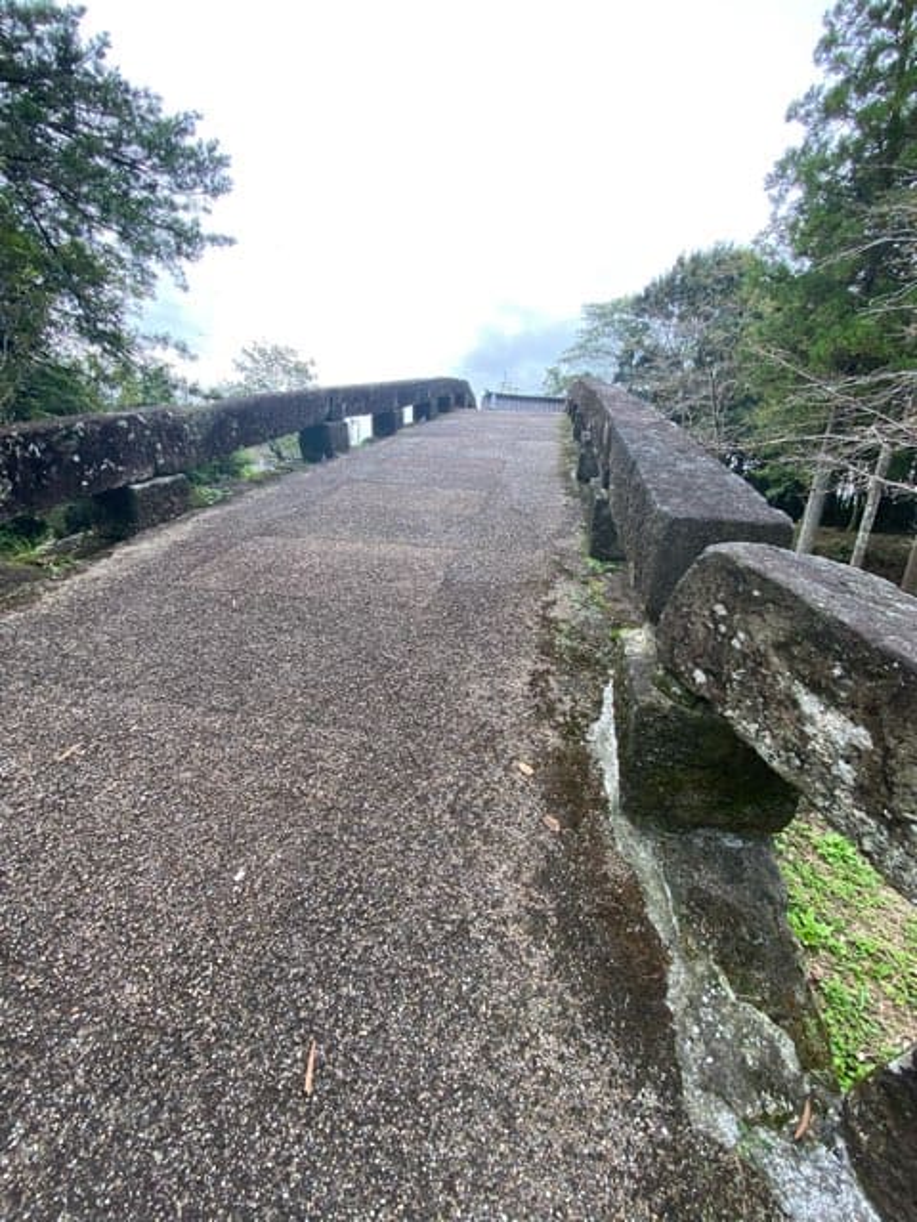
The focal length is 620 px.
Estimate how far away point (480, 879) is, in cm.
190.1
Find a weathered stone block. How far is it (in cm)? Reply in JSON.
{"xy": [667, 491], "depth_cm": 227.1}
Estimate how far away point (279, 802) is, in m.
2.030
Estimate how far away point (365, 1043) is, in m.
1.666
